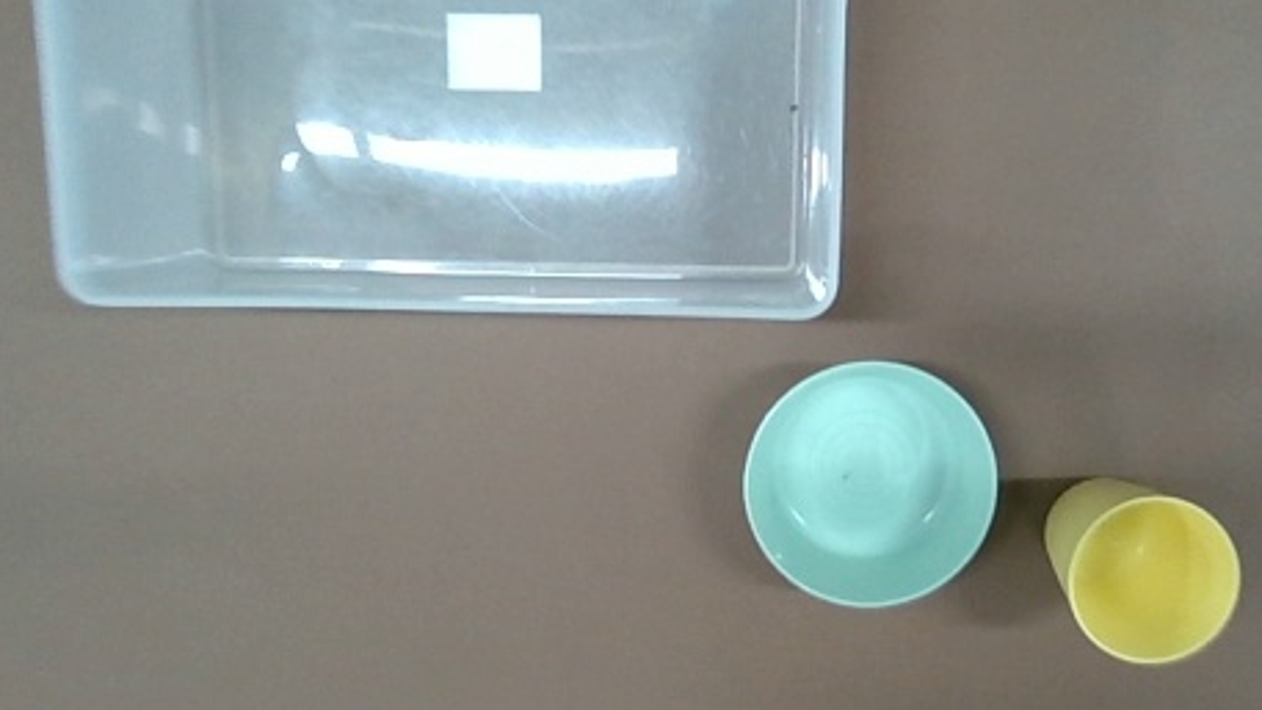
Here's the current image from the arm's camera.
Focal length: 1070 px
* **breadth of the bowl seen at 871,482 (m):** 0.124
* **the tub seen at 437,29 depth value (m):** 0.513
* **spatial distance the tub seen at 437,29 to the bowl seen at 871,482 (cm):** 30.8
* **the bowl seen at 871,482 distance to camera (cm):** 54.8
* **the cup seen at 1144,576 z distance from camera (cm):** 51.9
